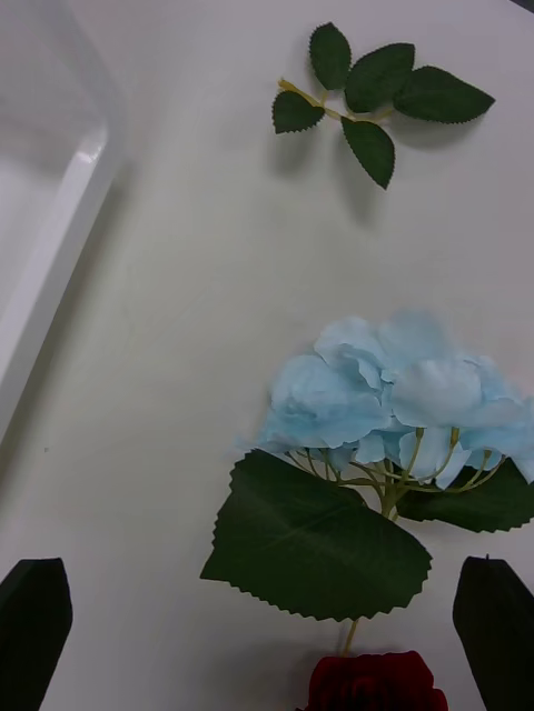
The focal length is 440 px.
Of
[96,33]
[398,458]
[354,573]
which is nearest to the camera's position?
[354,573]

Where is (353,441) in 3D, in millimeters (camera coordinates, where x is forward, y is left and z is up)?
(196, -40, -39)

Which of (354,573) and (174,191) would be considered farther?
(174,191)

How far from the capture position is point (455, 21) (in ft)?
0.924

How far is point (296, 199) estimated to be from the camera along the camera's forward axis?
0.270 meters

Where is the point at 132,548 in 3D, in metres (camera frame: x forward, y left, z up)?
(0.259, 0.079, -0.115)

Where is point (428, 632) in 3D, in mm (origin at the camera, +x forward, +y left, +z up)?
(284, -108, -183)

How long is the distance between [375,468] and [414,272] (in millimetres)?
128

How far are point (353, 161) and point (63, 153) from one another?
173 mm

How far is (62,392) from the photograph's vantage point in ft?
0.829

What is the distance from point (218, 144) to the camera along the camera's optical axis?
0.863 feet

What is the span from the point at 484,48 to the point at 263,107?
0.510 ft

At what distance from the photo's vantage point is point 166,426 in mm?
261

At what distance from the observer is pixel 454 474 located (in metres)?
0.207

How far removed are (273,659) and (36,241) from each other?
0.934ft

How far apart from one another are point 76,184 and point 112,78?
0.075 meters

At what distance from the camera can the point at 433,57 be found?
280 mm

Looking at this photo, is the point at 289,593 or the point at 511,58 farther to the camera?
the point at 511,58

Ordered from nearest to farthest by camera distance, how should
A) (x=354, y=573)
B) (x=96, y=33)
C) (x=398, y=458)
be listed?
1. (x=354, y=573)
2. (x=398, y=458)
3. (x=96, y=33)

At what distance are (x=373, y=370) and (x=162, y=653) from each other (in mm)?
215

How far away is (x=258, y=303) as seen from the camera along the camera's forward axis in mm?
267

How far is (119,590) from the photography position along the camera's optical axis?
0.258 metres

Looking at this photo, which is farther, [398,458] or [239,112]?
[239,112]
